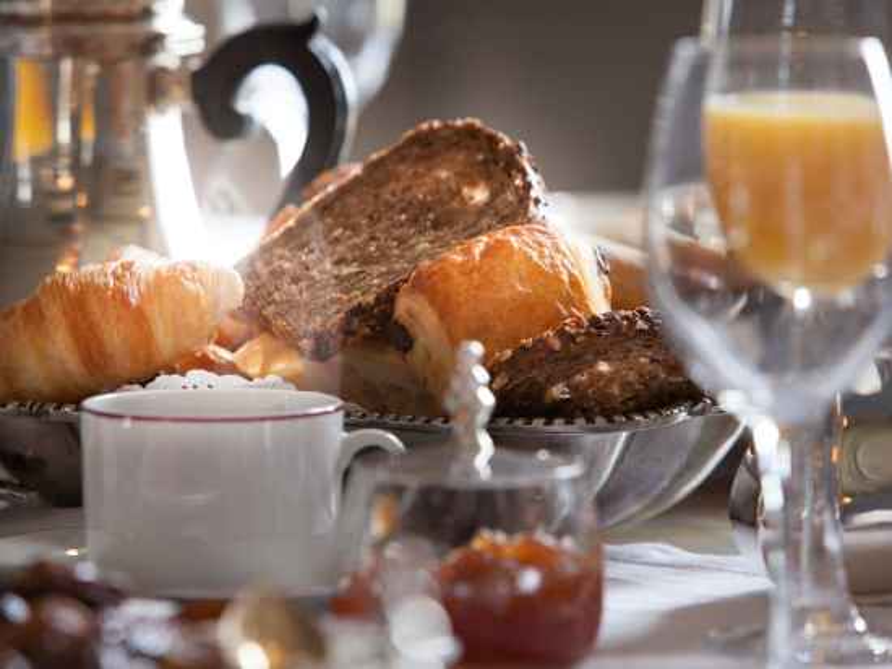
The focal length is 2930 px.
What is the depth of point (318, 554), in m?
0.960
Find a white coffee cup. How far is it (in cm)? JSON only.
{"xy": [218, 489], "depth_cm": 95.0}
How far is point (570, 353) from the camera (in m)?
1.028
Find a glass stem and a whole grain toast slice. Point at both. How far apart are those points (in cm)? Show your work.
Glass stem: pixel (805, 535), depth ~ 92.0 cm
Whole grain toast slice: pixel (385, 233), depth ~ 116.0 cm
Difference in the image plane ~ 17.1 cm
Depth difference = 116.0 - 92.0 = 24.0 cm
Distance = sqrt(difference in the image plane**2 + depth difference**2) = sqrt(17.1**2 + 24.0**2) = 29.5 cm
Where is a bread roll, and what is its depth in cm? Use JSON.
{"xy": [497, 296], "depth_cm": 104.9}
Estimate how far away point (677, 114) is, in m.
0.857
